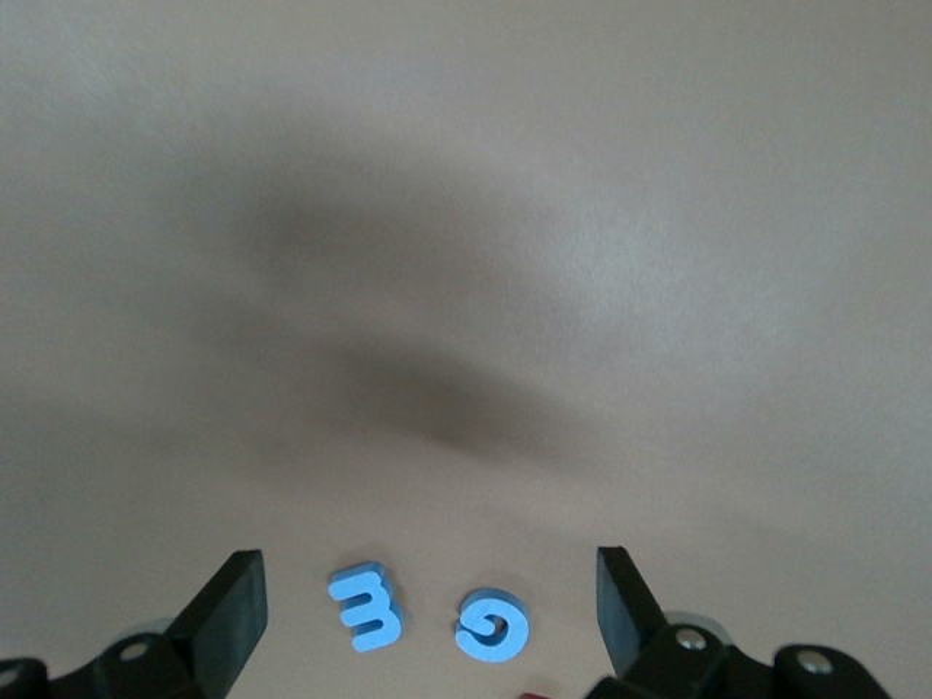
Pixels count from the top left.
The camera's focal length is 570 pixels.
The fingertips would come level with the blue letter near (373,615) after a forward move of 74 mm.
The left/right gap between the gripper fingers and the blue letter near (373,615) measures 30 mm to the left.
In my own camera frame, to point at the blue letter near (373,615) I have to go down.
